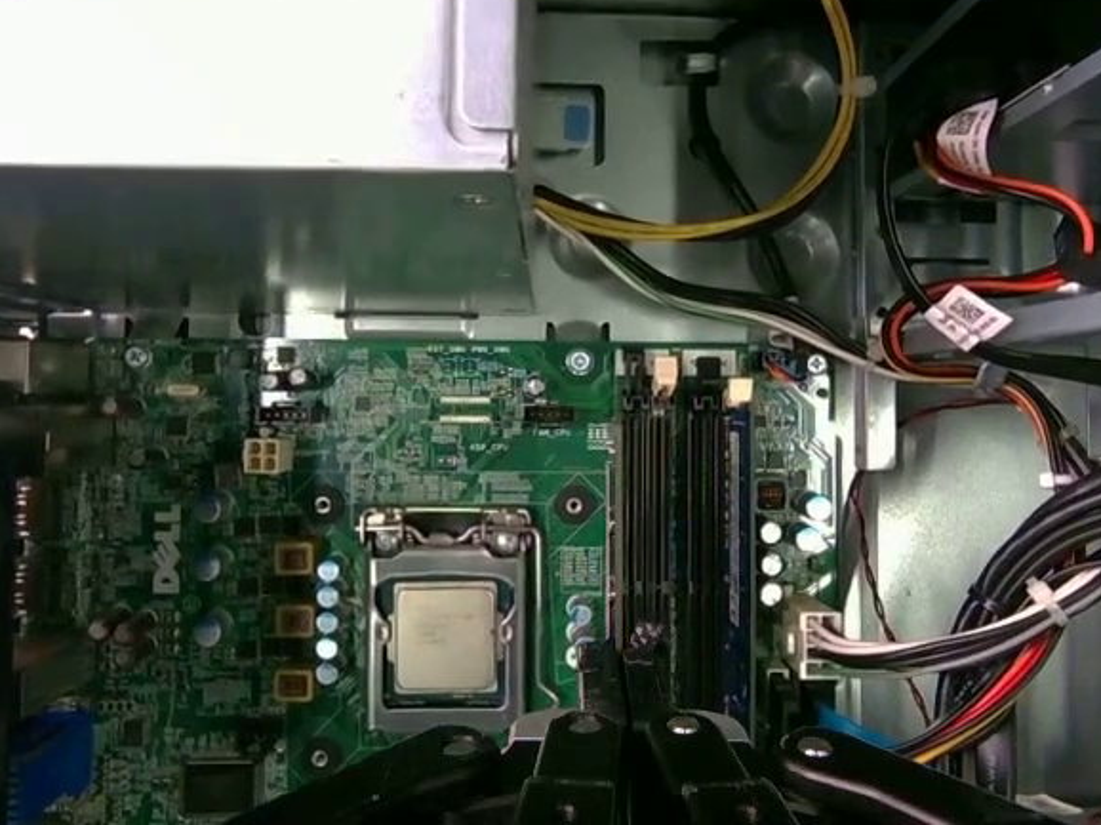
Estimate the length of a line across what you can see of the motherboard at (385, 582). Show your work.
Actual span ≈ 23.2 cm
Opposite edges: (58, 582), (835, 582)
Apparent span = 835 - 58 = 777 px
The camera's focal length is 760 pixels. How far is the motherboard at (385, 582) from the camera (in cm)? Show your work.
Distance from the camera = focal length × actual span / apparent span = 760 × 23.2 / 777 = 22.7 cm
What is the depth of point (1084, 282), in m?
0.16
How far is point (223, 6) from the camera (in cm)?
8.8
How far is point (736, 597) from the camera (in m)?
0.22
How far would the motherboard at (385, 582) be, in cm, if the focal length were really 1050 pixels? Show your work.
Distance from the camera = focal length × actual span / apparent span = 1050 × 23.2 / 777 = 31.4 cm
